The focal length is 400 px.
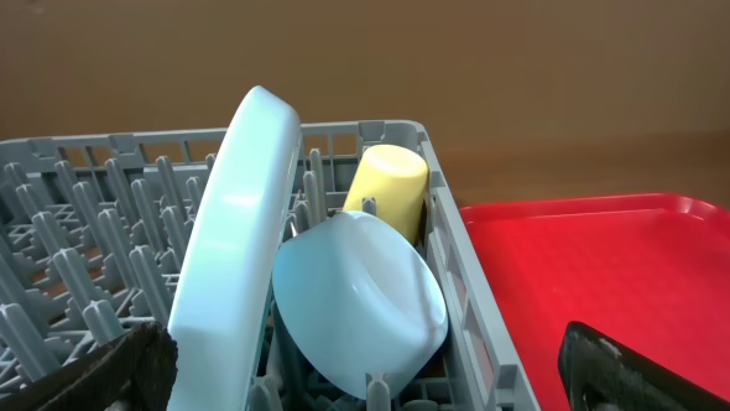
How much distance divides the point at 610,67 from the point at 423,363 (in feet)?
1.845

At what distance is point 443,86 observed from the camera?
0.576 metres

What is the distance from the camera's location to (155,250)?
392 mm

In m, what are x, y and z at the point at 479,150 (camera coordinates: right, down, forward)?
(0.175, -0.084, 0.612)

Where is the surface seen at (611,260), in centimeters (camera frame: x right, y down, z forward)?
(23.2, 5.2, 37.3)

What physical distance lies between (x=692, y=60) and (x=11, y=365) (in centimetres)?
85.3

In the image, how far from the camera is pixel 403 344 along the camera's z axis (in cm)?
20.7

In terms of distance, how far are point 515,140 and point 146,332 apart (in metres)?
0.625

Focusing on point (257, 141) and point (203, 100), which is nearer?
point (257, 141)

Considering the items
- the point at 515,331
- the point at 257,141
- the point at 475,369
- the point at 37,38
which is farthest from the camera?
the point at 37,38

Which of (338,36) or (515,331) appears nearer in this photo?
(515,331)

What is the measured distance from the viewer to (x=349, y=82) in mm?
566

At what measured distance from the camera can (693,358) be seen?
0.278 meters

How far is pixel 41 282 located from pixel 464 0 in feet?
1.850

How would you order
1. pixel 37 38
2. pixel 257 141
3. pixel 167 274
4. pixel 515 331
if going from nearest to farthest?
pixel 257 141
pixel 515 331
pixel 167 274
pixel 37 38

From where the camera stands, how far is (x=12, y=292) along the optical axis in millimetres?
287

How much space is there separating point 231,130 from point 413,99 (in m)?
0.482

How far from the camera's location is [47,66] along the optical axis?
532 millimetres

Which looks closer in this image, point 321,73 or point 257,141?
point 257,141

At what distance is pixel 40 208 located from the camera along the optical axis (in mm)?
445

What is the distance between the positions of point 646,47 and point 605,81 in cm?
6.6

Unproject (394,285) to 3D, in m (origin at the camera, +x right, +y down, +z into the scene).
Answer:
(0.016, 0.044, 0.224)

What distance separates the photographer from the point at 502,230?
1.389ft
